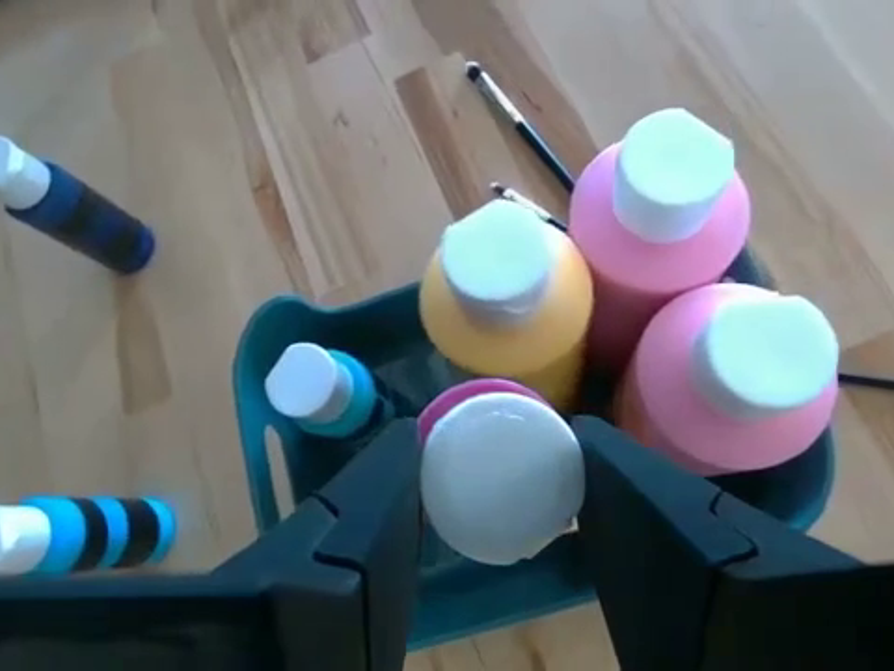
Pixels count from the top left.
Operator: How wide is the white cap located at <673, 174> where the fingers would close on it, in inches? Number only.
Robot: 1.0
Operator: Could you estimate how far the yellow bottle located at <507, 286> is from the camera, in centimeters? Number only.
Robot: 14.4
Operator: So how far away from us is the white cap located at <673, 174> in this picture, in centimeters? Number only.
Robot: 14.4
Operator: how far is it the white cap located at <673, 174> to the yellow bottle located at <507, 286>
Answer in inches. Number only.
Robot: 1.9
